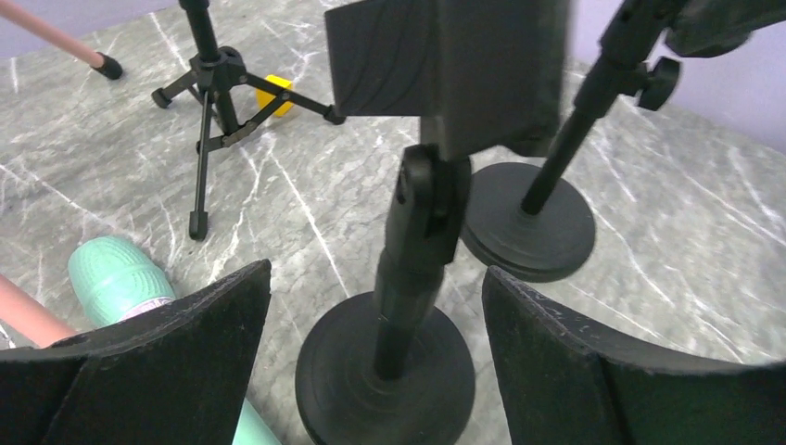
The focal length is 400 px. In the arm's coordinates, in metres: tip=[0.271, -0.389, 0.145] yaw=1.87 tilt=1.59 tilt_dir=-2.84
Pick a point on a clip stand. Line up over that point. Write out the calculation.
Clip stand: pixel (386, 371)
Where the gripper would land: (375, 271)
Offset right in the image ≈ 0.012 m
Offset up in the image ≈ 0.001 m
Image right, in the arm's axes = (cos(yaw), sin(yaw)) = (cos(1.87), sin(1.87)) = (-0.295, 0.956)
Image up, in the arm's axes = (-sin(yaw), cos(yaw)) = (-0.956, -0.295)
Move = offset right × image right + offset up × image up = 0.012 × (-0.295, 0.956) + 0.001 × (-0.956, -0.295) = (-0.004, 0.011) m
Target = tip + move = (0.271, -0.389) + (-0.004, 0.011) = (0.267, -0.378) m
Distance to move = √((-0.004)² + 0.011²) = 0.012 m
Lined up before the move (within 0.02 m)? 0.012 < 0.02, so yes
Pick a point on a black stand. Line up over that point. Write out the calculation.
Black stand: pixel (217, 73)
Where the gripper would land: (375, 271)
Offset right in the image ≈ -0.119 m
Offset up in the image ≈ 0.186 m
Image right, in the arm's axes = (cos(yaw), sin(yaw)) = (cos(1.87), sin(1.87)) = (-0.295, 0.956)
Image up, in the arm's axes = (-sin(yaw), cos(yaw)) = (-0.956, -0.295)
Move = offset right × image right + offset up × image up = -0.119 × (-0.295, 0.956) + 0.186 × (-0.956, -0.295) = (-0.143, -0.169) m
Target = tip + move = (0.271, -0.389) + (-0.143, -0.169) = (0.128, -0.558) m
Distance to move = √((-0.143)² + (-0.169)²) = 0.221 m
Lined up before the move (within 0.02 m)? 0.221 ≥ 0.02, so no
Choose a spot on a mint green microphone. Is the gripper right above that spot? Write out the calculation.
Mint green microphone: pixel (121, 285)
Where the gripper would land: (375, 271)
Offset right in the image ≈ -0.142 m
Offset up in the image ≈ 0.036 m (as if seen from straight overhead; perspective puts the point's pixel below the landing spot)
Image right, in the arm's axes = (cos(yaw), sin(yaw)) = (cos(1.87), sin(1.87)) = (-0.295, 0.956)
Image up, in the arm's axes = (-sin(yaw), cos(yaw)) = (-0.956, -0.295)
Move = offset right × image right + offset up × image up = -0.142 × (-0.295, 0.956) + 0.036 × (-0.956, -0.295) = (0.007, -0.146) m
Target = tip + move = (0.271, -0.389) + (0.007, -0.146) = (0.278, -0.535) m
Distance to move = √(0.007² + (-0.146)²) = 0.146 m
Lined up (within 0.02 m)? 0.146 ≥ 0.02, so no
